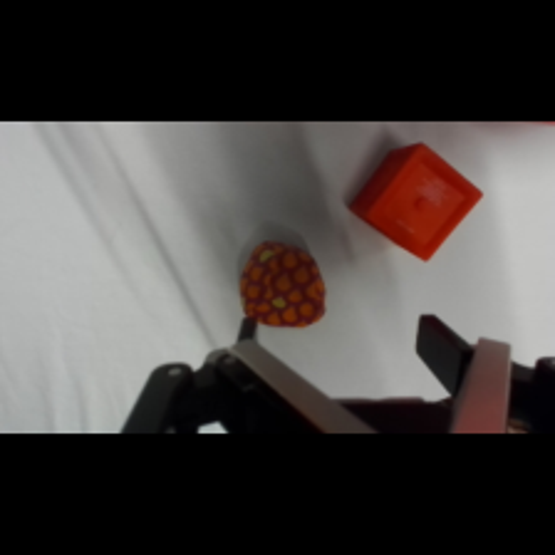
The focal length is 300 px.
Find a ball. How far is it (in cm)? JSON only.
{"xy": [281, 283], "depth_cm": 21.7}
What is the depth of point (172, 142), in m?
0.227
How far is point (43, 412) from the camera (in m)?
0.299
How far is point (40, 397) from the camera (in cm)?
29.4
